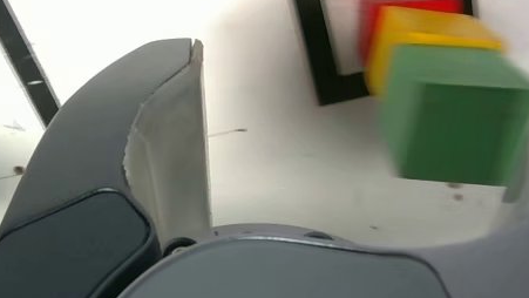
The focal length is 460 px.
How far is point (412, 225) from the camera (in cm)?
32.4
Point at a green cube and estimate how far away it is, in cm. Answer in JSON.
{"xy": [456, 106], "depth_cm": 15.7}
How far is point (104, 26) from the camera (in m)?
0.290
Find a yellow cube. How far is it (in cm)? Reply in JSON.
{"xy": [402, 26], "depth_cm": 19.6}
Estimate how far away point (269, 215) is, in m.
0.338
